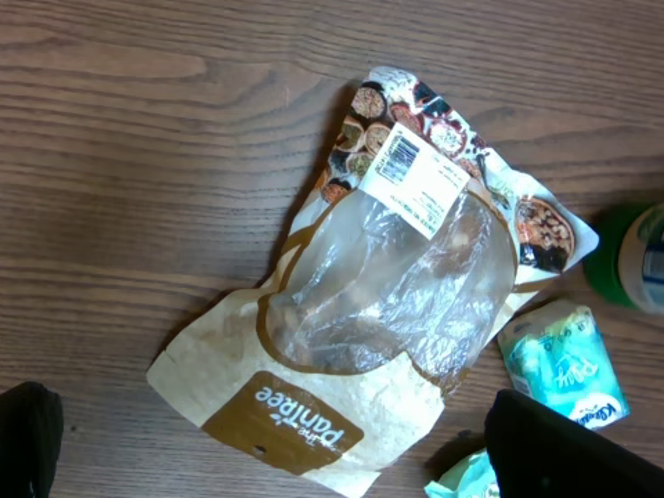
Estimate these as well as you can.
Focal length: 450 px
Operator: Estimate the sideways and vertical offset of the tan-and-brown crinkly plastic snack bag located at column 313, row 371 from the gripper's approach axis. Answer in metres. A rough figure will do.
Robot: right by 0.02 m, down by 0.08 m
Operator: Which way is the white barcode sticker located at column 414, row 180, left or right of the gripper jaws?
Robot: right
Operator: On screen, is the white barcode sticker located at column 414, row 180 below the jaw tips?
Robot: no
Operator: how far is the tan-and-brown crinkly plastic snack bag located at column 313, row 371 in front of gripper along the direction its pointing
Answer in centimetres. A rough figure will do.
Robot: approx. 10 cm
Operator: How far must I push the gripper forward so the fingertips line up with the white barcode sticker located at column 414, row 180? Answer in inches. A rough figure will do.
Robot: approx. 6 in
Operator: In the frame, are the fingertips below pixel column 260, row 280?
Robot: yes
